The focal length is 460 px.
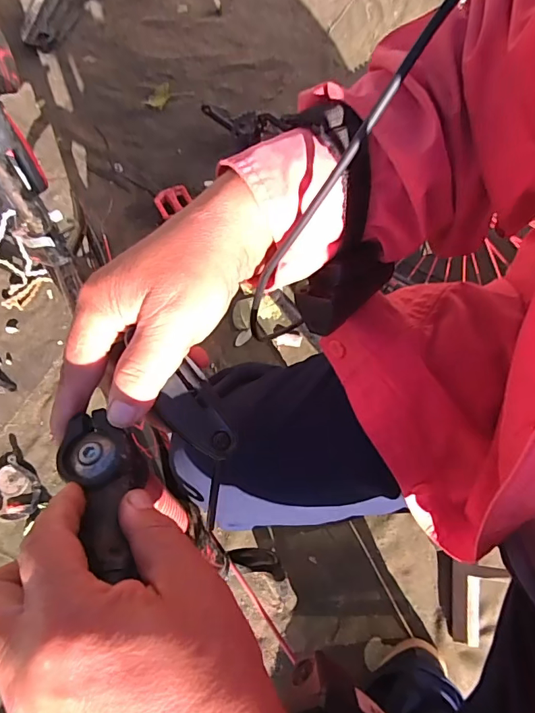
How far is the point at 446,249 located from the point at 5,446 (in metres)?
0.808

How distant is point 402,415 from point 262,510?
128 mm

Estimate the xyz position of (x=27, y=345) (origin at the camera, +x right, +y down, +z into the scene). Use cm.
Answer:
(-47.6, -1.1, 87.7)

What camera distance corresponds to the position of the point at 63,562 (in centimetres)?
15.6

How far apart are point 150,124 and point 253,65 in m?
0.286

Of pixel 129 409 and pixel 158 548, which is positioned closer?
pixel 158 548

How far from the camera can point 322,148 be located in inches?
10.24

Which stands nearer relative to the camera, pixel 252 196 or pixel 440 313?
pixel 252 196

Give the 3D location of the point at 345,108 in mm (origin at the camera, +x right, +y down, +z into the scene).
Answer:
(39, -126, 264)

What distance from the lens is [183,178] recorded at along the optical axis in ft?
3.449

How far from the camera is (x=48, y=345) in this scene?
86.3cm

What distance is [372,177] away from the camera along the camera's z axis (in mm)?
272

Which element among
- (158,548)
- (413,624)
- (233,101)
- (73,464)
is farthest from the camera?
(233,101)

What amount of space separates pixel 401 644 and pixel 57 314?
857mm

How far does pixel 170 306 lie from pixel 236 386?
0.168 meters

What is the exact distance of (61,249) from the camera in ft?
1.986

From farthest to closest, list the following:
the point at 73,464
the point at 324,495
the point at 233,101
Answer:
the point at 233,101 > the point at 324,495 > the point at 73,464

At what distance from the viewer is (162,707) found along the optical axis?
125 mm

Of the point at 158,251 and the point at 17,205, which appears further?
the point at 17,205

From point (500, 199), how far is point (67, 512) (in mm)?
283

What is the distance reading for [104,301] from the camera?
0.231m

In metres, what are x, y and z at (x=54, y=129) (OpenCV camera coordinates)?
(-0.502, -0.507, 1.109)

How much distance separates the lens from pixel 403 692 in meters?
0.498
